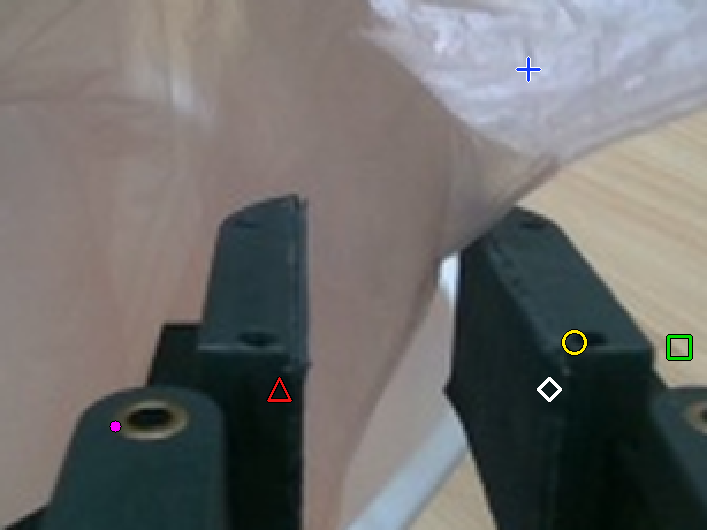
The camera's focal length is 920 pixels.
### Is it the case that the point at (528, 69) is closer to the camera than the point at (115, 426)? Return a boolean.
false

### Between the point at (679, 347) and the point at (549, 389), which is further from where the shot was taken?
point at (679, 347)

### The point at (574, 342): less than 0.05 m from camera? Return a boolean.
false

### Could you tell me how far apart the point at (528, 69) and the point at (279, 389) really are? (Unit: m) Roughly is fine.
0.05

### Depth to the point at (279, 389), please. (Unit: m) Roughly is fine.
0.07

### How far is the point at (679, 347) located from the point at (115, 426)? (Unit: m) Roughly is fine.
0.34

